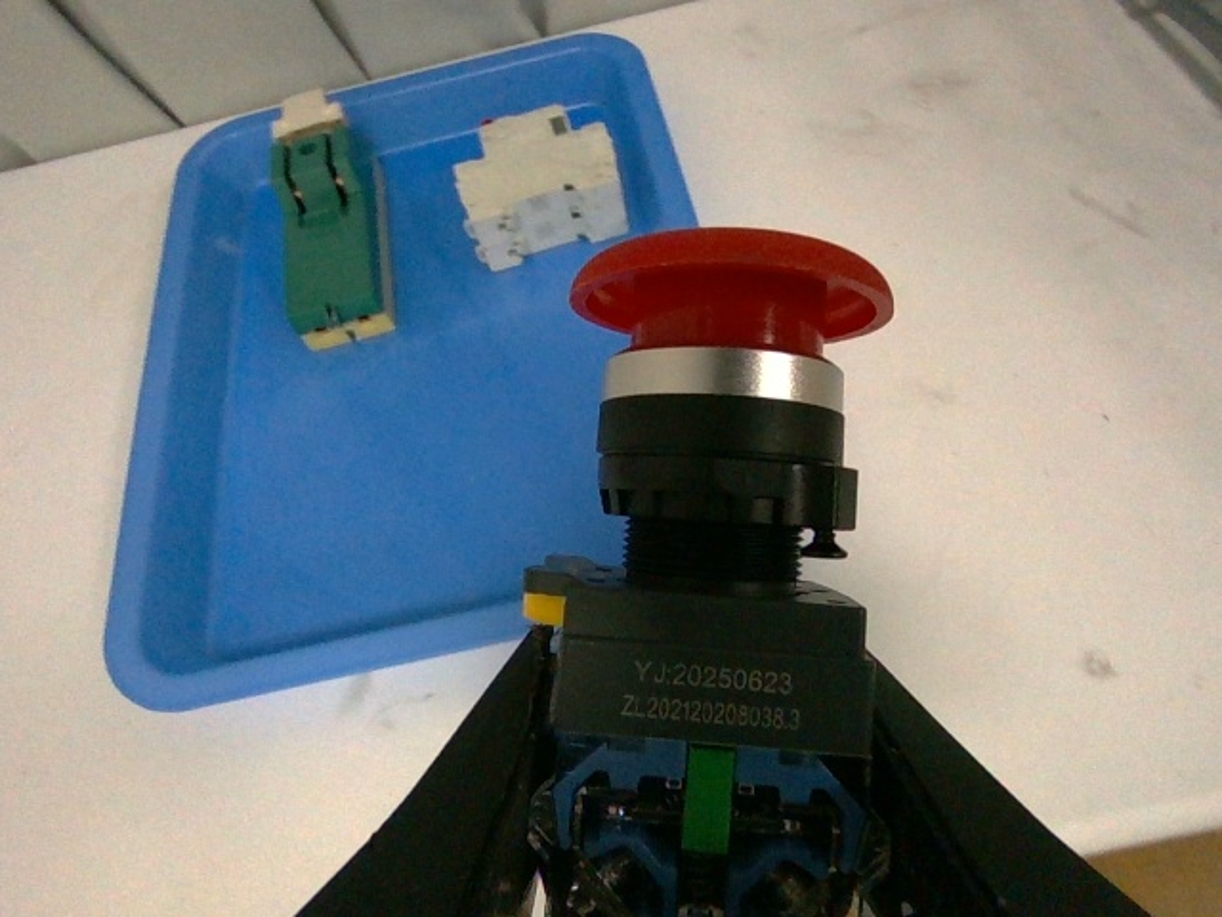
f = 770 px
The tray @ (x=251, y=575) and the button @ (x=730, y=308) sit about 12.1 inches from each other.
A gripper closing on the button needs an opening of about 0.5 inches.
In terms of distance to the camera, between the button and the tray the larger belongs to the tray.
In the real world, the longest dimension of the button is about 1.3 inches.
